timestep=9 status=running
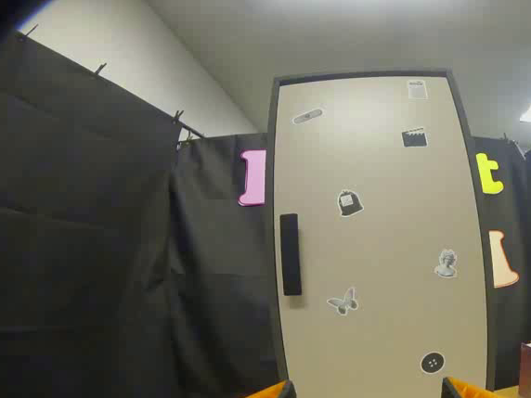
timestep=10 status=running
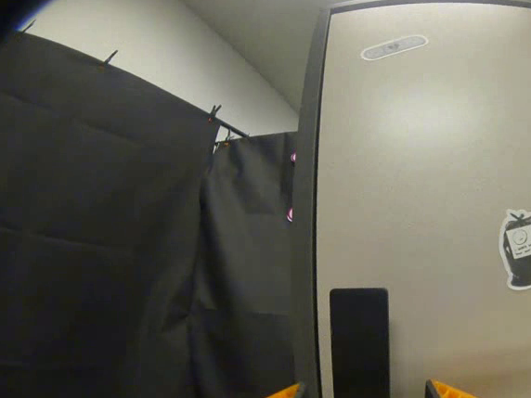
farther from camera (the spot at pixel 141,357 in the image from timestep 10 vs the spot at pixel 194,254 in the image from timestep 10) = the spot at pixel 194,254 in the image from timestep 10
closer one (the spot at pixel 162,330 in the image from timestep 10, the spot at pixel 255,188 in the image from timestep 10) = the spot at pixel 162,330 in the image from timestep 10
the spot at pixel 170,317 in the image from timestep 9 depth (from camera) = 111 cm
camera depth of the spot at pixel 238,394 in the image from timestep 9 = 95 cm
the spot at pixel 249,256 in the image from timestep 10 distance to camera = 91 cm
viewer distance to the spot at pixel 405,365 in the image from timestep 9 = 33 cm
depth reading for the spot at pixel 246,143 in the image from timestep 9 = 131 cm
